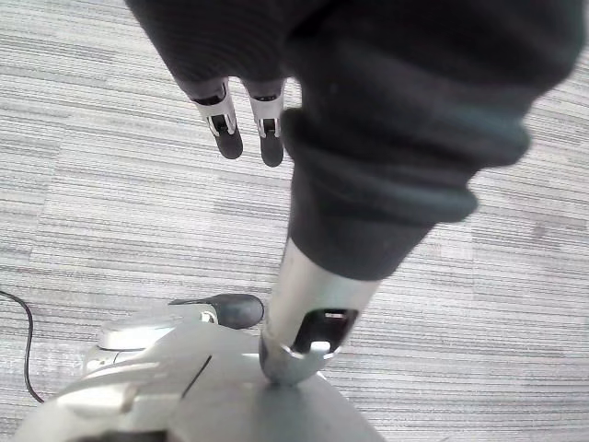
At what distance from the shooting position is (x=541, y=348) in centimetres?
65.4

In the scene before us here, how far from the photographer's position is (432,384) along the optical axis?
611 millimetres

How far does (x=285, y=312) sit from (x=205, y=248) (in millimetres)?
529

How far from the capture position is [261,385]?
115mm

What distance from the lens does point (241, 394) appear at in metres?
0.11

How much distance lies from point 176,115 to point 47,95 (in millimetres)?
262

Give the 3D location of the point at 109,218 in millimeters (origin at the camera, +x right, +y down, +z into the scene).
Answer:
(-385, -21, 557)

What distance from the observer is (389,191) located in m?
0.05

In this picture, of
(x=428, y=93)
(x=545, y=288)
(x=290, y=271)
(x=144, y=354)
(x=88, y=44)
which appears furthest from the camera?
(x=545, y=288)

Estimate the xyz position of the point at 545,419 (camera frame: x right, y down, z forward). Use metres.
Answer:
(0.562, 0.440, 0.632)

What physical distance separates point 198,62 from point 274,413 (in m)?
0.12

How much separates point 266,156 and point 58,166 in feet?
1.93

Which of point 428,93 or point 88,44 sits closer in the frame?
point 428,93

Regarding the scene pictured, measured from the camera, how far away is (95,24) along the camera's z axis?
61.0 cm

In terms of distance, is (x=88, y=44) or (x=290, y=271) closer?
(x=290, y=271)

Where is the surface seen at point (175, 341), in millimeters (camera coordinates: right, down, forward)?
(-102, 90, 223)

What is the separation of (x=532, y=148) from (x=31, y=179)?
1.17 m

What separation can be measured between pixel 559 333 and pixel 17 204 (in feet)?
4.00

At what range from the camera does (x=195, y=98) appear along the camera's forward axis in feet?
0.44

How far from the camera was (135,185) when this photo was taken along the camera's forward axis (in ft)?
1.88

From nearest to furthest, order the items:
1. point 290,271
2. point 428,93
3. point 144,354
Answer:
point 428,93, point 290,271, point 144,354

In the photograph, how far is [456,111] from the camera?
49 millimetres

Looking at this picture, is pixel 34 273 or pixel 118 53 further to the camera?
pixel 118 53
